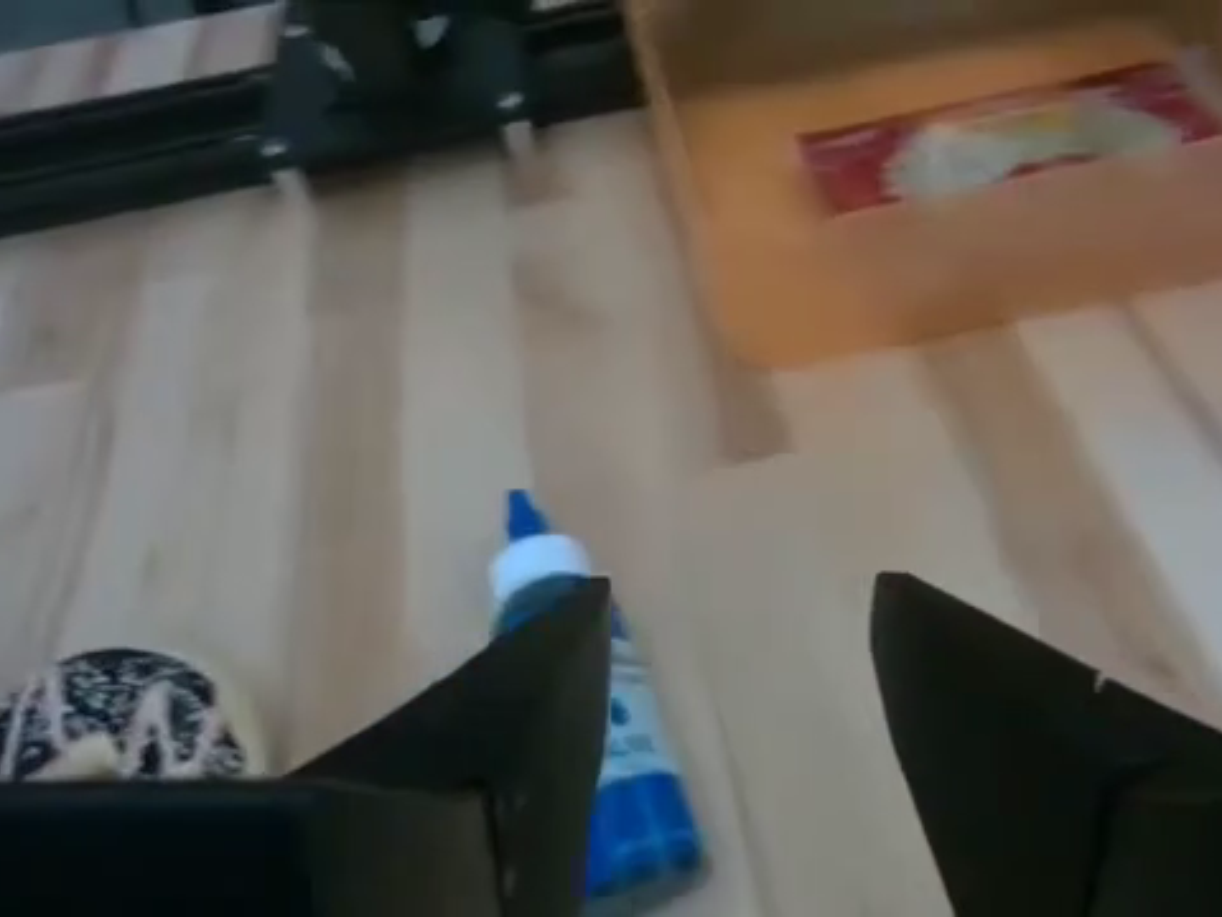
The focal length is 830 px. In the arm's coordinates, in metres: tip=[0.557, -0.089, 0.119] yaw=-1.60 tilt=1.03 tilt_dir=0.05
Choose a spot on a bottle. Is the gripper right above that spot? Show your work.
Bottle: at (647, 857)
Spot straight below the gripper: (783, 849)
Offset right in the picture ~ -0.028 m
Offset up in the picture ~ -0.009 m
Picture right, in the arm's axes = (cos(yaw), sin(yaw)) = (cos(-1.60), sin(-1.60)) = (-0.029, -1.000)
Picture up, in the arm's axes = (-sin(yaw), cos(yaw)) = (1.000, -0.029)
Move = offset right * picture right + offset up * picture up = -0.028 * (-0.029, -1.000) + (-0.009) * (1.000, -0.029) = (-0.008, 0.028) m
New position = tip + move = (0.557, -0.089) + (-0.008, 0.028) = (0.549, -0.061) m
Distance to move = sqrt((-0.008)**2 + 0.028**2) = 0.029 m
Lined up (within 0.02 m)? 0.029 >= 0.02, so no
